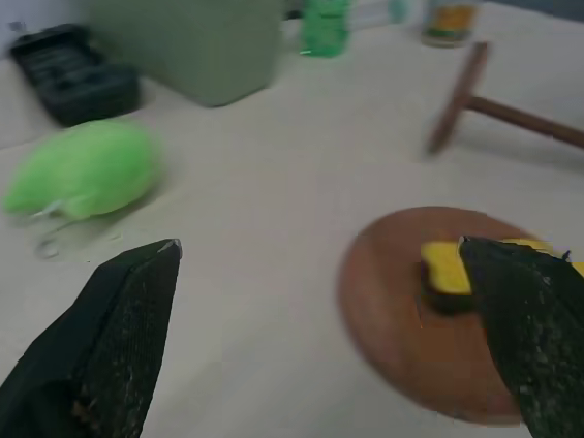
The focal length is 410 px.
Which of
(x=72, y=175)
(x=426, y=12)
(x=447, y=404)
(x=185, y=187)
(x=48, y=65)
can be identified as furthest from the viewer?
(x=426, y=12)

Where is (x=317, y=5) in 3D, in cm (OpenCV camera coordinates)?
(2.9, -24.3, 45.8)

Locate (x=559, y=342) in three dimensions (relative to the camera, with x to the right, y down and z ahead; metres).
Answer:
(0.044, 0.021, 0.068)

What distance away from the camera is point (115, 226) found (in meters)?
0.273

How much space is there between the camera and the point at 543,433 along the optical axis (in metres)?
0.072

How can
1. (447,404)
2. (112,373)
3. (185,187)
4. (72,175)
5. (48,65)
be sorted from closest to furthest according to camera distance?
(112,373), (447,404), (72,175), (185,187), (48,65)

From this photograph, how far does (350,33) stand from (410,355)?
1.575 feet

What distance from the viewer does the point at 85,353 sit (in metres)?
0.058

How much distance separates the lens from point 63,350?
59 mm

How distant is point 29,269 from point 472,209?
296mm

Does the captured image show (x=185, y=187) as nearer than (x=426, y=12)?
Yes

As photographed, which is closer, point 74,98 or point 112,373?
point 112,373

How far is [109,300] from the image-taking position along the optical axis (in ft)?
0.219

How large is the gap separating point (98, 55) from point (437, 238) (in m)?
0.363

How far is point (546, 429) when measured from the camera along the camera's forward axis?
0.234ft

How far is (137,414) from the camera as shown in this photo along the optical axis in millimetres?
73

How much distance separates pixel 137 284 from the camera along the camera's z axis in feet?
0.245

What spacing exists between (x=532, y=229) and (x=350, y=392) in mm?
175

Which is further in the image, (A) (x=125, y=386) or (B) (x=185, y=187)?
(B) (x=185, y=187)

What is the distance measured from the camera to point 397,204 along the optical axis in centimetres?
29.3

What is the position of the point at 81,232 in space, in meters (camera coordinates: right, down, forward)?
(-0.140, 0.009, 0.269)

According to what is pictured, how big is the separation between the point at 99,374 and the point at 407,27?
2.012 ft

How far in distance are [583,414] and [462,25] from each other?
21.35 inches
